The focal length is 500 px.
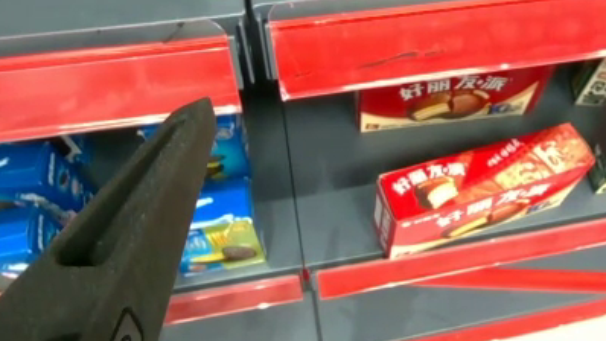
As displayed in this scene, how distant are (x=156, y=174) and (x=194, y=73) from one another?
0.16 meters

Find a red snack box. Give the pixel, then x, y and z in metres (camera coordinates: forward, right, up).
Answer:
[481, 188], at (0.497, 0.187, -0.019)

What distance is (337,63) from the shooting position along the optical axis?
0.24 metres

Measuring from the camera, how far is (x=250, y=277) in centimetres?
58.1

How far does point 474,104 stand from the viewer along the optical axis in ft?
2.03

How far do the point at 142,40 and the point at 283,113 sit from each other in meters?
0.42

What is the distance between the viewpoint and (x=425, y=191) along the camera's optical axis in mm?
502

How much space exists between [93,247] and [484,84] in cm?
57.1

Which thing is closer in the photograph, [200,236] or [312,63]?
[312,63]

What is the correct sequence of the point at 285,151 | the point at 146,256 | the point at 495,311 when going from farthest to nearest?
the point at 495,311 → the point at 285,151 → the point at 146,256

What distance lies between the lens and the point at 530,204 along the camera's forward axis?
54.7 cm

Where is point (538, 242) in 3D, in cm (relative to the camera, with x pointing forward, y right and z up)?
(58.3, 29.1, -9.1)

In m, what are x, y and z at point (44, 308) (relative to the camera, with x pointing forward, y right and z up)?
(0.074, -0.035, -0.019)

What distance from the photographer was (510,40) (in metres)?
0.24

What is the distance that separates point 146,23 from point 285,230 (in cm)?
38.6

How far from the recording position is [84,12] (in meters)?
0.27

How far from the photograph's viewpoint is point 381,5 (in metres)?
0.24

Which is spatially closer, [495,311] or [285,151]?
[285,151]
